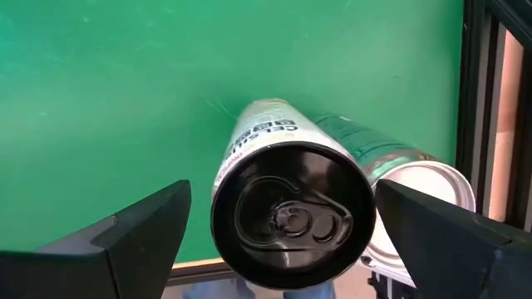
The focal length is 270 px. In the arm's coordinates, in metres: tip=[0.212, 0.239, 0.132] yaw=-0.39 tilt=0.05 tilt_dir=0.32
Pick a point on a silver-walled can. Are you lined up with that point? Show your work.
Silver-walled can: at (294, 256)
Going straight down, the gripper lands at: (292, 196)
Gap right in the image ≈ -0.001 m
Gap up in the image ≈ -0.017 m
Image right, in the arm's axes = (cos(yaw), sin(yaw)) = (cos(-0.39), sin(-0.39)) = (0.925, -0.380)
Image up, in the arm's axes = (-sin(yaw), cos(yaw)) = (0.380, 0.925)
Move = gap right × image right + gap up × image up = -0.001 × (0.925, -0.380) + (-0.017) × (0.380, 0.925) = (-0.007, -0.015) m
Target = tip + move = (0.212, 0.239) + (-0.007, -0.015) = (0.205, 0.224) m
Length of the move = √((-0.007)² + (-0.015)²) = 0.017 m
Lined up (within 0.02 m)? 0.017 < 0.02, so yes
